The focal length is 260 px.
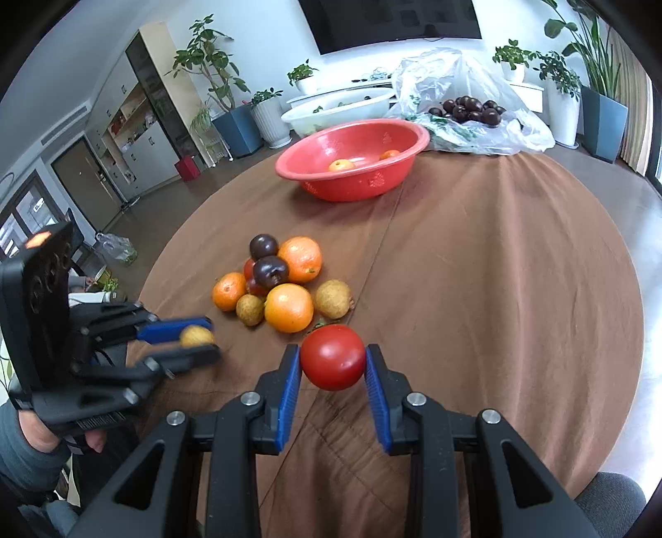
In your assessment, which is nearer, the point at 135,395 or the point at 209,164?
the point at 135,395

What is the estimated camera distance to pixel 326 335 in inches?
4.44

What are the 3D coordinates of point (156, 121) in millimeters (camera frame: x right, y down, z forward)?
(-2299, -2174, 2189)

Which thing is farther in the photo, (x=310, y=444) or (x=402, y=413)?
(x=310, y=444)

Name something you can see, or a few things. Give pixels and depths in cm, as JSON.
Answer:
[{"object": "red tomato", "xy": [332, 357], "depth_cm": 10.6}, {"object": "white bowl", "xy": [339, 109], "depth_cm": 32.9}, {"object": "red bowl", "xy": [355, 137], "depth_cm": 33.9}, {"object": "brown cloth", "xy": [496, 269], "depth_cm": 16.6}]

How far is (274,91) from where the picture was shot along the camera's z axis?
179.2cm

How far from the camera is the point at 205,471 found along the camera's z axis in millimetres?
116

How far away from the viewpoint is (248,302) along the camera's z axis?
0.648ft

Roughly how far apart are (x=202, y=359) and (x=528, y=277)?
0.812 ft

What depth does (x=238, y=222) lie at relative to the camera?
33.8 cm

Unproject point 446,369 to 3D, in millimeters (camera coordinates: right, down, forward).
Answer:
(71, 51, 141)

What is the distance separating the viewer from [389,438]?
0.214 feet

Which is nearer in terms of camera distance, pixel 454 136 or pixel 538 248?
pixel 538 248

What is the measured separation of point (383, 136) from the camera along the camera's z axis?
32.1 centimetres

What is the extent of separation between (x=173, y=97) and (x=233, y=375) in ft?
10.690

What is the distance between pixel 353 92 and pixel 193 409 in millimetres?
645

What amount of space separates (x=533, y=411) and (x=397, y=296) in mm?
129

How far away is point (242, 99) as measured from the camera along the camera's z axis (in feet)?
6.189
